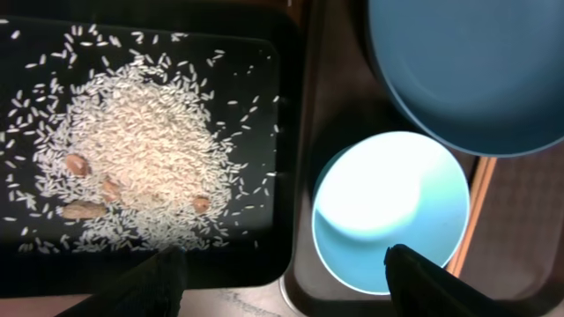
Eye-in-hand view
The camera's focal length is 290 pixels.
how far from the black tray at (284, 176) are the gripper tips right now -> 131 mm.
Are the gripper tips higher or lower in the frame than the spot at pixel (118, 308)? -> Higher.
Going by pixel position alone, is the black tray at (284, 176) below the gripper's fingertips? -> No.
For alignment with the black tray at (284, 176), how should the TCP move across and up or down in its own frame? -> Right 1 mm and down 39 mm.
